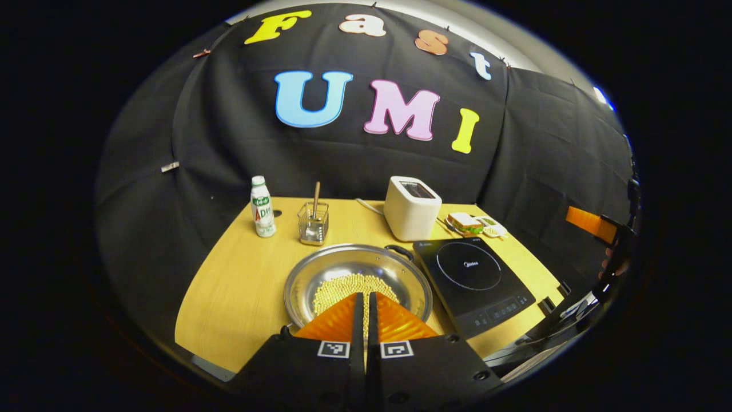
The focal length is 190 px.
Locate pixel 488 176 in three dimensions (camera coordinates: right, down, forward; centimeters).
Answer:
(87.5, -26.4, 106.2)

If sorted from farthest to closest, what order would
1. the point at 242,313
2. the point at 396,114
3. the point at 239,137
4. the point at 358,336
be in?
1. the point at 396,114
2. the point at 239,137
3. the point at 242,313
4. the point at 358,336

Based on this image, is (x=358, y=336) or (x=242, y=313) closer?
(x=358, y=336)

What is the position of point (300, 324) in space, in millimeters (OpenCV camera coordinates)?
(-109, 221, 237)

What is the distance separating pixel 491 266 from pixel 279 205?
2.578 ft

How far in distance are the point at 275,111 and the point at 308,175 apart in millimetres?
372

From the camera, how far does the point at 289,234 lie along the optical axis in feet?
1.774

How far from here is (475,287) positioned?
33.4 centimetres

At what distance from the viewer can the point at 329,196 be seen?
2.915ft

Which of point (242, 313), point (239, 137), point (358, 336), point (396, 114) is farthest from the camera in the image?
point (396, 114)

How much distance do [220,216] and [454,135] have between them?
1.333 meters

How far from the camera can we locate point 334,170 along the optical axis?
0.832 m

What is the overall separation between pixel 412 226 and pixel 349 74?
0.758 metres

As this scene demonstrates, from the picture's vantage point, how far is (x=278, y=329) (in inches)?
9.99

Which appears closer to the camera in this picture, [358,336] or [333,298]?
[358,336]

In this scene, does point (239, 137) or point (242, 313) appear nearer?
point (242, 313)

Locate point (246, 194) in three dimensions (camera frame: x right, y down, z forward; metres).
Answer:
(-0.563, -0.082, 0.740)

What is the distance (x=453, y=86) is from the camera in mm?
685

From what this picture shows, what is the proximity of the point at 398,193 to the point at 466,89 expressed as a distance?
2.862ft

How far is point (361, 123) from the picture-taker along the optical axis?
0.738 metres

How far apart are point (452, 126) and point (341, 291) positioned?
99.3 centimetres

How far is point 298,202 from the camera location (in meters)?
0.745

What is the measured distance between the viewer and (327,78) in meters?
0.578
